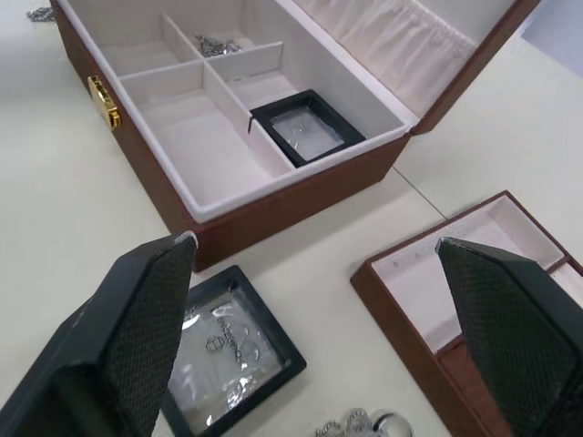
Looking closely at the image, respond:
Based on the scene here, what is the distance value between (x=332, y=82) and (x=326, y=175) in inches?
4.50

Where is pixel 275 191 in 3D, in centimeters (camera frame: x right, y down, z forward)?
(-0.8, -1.4, 20.0)

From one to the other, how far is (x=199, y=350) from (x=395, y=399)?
115mm

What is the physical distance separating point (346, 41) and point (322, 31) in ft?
0.078

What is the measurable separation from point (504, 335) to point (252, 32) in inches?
13.52

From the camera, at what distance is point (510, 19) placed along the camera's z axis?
199 mm

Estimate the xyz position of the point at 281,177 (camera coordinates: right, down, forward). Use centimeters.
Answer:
(-0.5, -2.2, 19.8)

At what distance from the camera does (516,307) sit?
2.77 inches

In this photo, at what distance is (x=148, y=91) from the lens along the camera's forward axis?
26.8cm

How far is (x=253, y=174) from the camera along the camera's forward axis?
262 mm

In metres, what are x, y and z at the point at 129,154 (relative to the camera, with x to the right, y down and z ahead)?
(-0.106, -0.042, 0.234)

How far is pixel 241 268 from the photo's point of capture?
22.6 centimetres

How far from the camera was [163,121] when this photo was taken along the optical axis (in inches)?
10.58

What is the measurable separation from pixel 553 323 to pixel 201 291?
16.7cm

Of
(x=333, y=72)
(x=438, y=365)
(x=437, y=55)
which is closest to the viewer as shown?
(x=438, y=365)

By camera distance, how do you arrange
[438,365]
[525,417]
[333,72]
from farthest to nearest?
[333,72]
[438,365]
[525,417]

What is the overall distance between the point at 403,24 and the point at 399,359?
0.766ft

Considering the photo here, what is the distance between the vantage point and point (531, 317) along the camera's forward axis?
6.6 centimetres

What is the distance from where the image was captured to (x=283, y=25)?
0.310 m

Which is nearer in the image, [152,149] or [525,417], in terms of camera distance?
[525,417]

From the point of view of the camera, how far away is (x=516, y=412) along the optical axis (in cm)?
7.1

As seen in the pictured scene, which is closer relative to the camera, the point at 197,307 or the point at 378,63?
the point at 197,307
